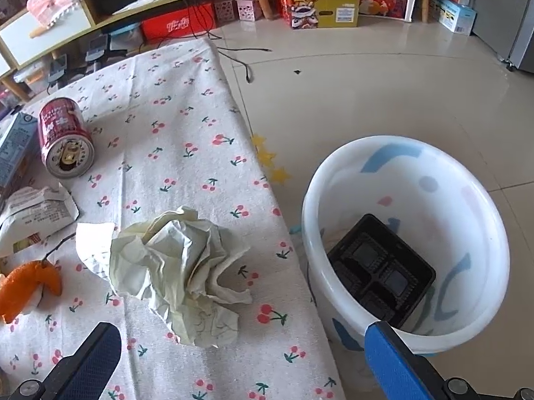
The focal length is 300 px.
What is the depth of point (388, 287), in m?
0.300
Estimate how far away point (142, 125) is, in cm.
25.6
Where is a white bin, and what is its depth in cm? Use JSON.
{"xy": [481, 211], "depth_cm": 20.6}
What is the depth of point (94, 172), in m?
0.241
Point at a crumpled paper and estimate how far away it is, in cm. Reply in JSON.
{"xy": [184, 273], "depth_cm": 15.5}
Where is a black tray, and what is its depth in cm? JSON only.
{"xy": [380, 273], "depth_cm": 32.3}
